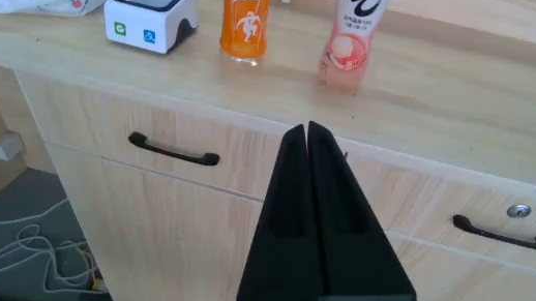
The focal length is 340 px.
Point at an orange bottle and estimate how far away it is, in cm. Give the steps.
Location: (247, 9)
Endpoints: (223, 11), (268, 14)
Size in pixels = √((268 − 223)² + (14 − 11)²) = 45 px
Actual size ≈ 5.9 cm
Depth = focal length × actual size / size in pixels = 340 × 5.9 / 45 = 44.6 cm
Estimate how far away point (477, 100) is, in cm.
53.6
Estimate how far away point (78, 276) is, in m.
1.210
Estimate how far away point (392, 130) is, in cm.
44.9
